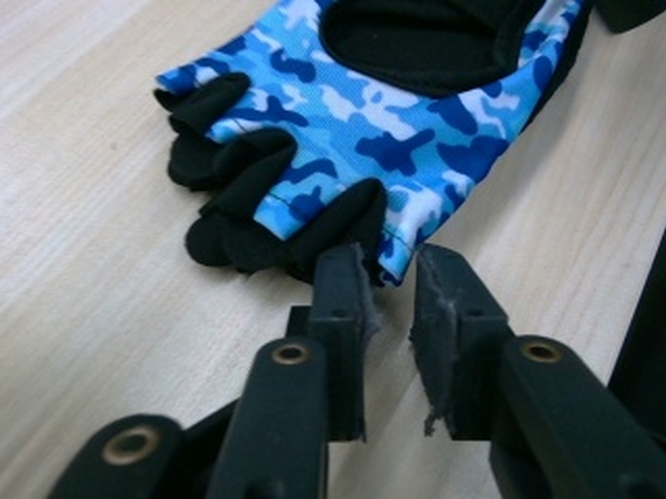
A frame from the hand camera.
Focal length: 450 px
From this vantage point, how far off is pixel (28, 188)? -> approximately 13.6 cm
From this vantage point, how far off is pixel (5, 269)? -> approximately 12.5 cm
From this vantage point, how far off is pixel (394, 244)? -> approximately 8.9 cm
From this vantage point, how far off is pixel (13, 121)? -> approximately 14.7 cm
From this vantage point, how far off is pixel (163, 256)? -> approximately 12.5 cm
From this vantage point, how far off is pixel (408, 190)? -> approximately 9.1 cm
